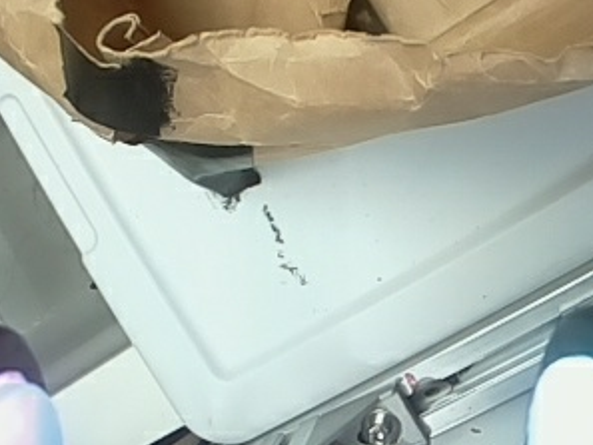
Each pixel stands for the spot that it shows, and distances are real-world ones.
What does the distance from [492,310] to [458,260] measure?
23 millimetres

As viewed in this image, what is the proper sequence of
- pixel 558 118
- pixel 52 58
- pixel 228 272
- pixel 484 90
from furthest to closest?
1. pixel 228 272
2. pixel 558 118
3. pixel 52 58
4. pixel 484 90

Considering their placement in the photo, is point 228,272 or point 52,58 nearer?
point 52,58

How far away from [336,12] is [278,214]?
9.2cm

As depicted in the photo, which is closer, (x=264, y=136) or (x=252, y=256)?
(x=264, y=136)

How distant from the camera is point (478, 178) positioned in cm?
24.9

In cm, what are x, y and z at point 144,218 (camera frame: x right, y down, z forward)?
(-6.7, -0.1, 29.2)

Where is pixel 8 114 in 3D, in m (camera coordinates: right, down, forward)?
(-0.135, -0.049, 0.301)

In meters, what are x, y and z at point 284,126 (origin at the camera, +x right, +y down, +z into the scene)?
(-0.003, -0.022, 0.150)

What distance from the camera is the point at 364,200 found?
263 mm

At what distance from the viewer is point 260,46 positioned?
0.14 m

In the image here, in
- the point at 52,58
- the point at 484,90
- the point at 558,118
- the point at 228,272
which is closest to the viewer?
the point at 484,90

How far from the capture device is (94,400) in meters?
0.34

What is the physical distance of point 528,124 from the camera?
0.786ft

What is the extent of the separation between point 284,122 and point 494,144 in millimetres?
123

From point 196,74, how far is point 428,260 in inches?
5.78

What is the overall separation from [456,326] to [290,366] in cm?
7.1

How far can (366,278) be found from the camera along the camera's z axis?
0.27 metres

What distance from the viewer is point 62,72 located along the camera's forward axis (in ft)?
0.51

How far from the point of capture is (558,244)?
0.25 meters

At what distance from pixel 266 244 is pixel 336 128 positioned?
133 millimetres

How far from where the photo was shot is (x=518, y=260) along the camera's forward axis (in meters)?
0.25

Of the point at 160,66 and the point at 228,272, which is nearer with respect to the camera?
the point at 160,66
